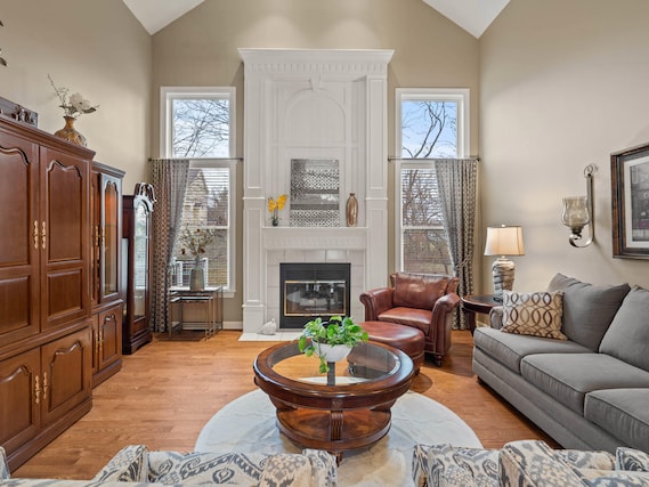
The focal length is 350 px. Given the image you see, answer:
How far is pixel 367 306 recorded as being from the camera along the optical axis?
3892 mm

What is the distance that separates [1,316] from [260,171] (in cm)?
337

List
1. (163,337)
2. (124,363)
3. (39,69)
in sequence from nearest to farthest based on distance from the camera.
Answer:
1. (39,69)
2. (124,363)
3. (163,337)

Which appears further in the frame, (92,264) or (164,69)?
(164,69)

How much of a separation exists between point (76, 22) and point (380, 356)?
4321 millimetres

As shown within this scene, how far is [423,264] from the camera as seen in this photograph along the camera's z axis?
201 inches

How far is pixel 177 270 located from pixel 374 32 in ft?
14.3

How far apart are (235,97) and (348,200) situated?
218 centimetres

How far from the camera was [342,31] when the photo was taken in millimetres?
4973

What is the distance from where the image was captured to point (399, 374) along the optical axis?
2167mm

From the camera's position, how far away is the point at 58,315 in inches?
91.9

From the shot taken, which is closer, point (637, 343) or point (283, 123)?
point (637, 343)

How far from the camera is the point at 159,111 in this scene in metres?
5.00

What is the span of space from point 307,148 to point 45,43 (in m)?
2.95

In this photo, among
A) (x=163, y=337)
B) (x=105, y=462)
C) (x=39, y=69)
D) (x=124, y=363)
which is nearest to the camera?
(x=105, y=462)

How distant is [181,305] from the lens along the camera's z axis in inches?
192

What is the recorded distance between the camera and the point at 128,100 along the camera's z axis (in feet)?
14.5

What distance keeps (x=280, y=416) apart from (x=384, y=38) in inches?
197

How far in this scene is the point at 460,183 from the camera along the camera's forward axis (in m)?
4.97

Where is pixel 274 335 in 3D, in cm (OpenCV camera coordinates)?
(-67, 123, 469)

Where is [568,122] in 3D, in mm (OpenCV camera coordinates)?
(2305, -1143, 3361)

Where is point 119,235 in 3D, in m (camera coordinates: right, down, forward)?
(-2.11, -0.08, 3.59)

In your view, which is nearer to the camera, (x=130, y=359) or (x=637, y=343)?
(x=637, y=343)
